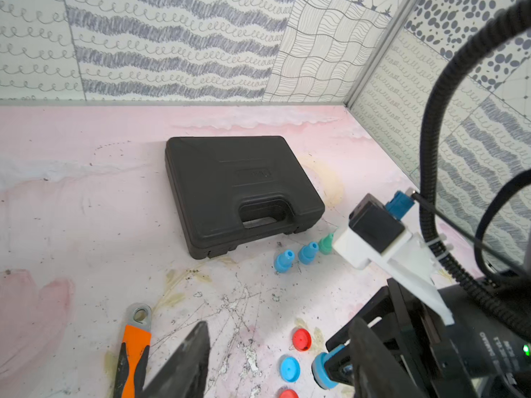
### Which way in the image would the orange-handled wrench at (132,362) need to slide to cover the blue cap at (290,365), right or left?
right

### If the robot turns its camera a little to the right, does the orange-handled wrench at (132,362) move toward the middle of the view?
no

